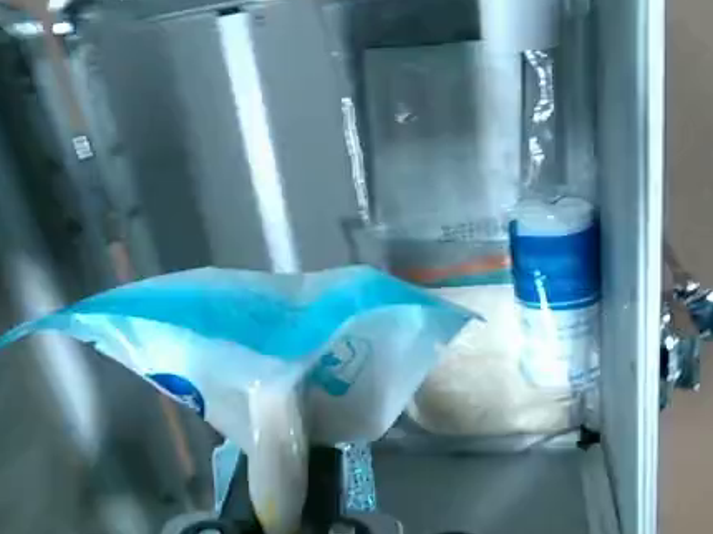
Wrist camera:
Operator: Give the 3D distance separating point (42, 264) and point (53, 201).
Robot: about 2.2 cm
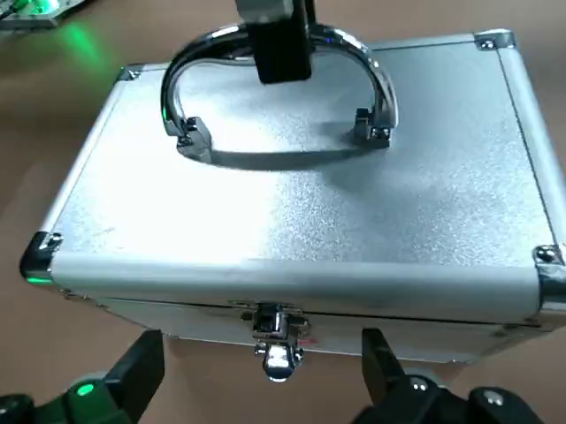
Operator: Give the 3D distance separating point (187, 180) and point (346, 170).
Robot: about 7.8 cm
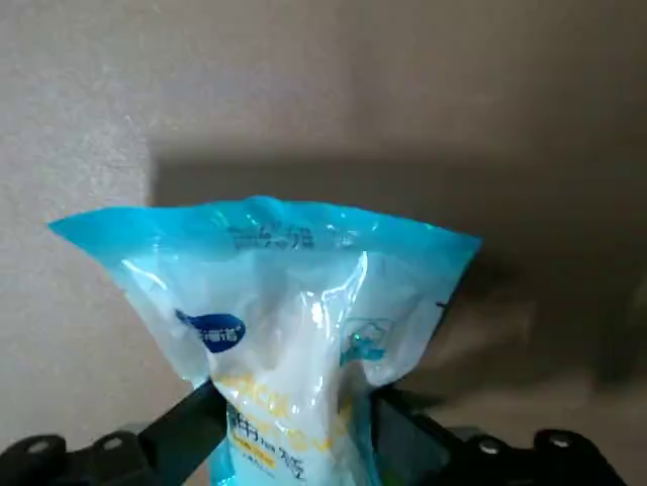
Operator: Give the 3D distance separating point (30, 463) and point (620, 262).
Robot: about 15.2 cm
